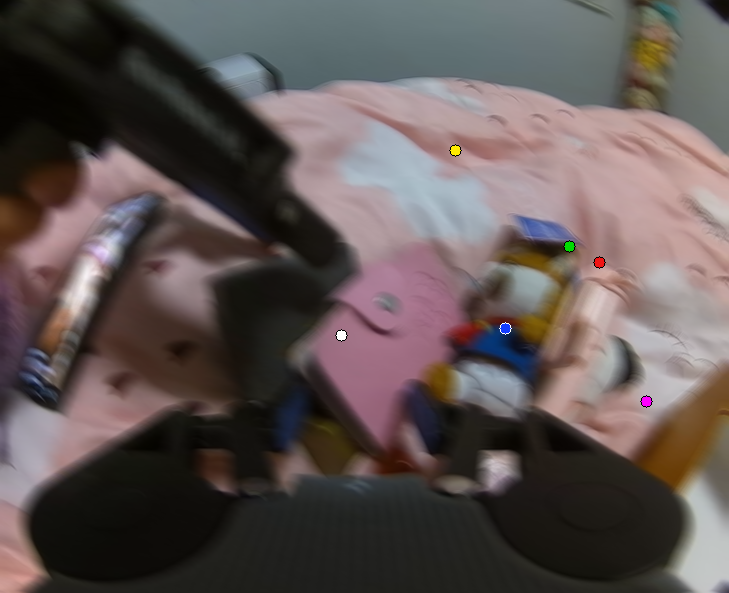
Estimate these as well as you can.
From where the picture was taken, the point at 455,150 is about 335 millimetres away.
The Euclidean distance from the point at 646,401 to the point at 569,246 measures 175 millimetres.
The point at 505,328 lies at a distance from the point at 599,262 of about 173 millimetres.
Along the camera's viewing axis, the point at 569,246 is 183 millimetres out.
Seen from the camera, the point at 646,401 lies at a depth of 214 millimetres.
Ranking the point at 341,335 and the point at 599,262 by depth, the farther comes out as the point at 599,262.
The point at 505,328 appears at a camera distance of 183 millimetres.
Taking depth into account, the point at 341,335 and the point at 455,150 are 282 millimetres apart.
